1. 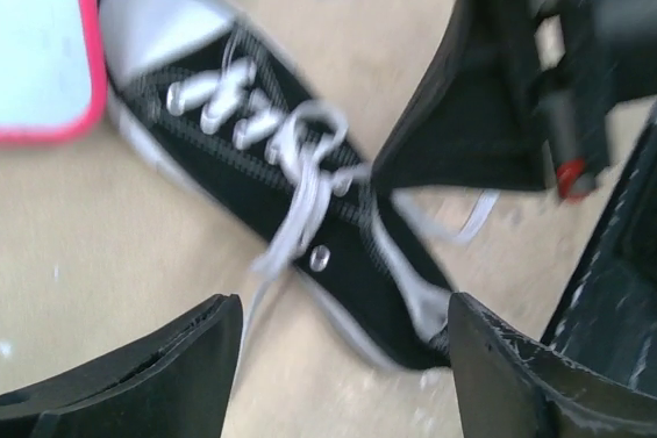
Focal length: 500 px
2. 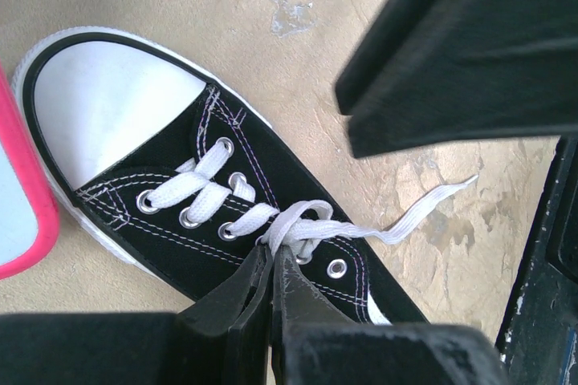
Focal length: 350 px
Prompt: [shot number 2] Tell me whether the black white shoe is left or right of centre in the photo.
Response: left

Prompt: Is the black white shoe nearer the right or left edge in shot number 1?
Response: left

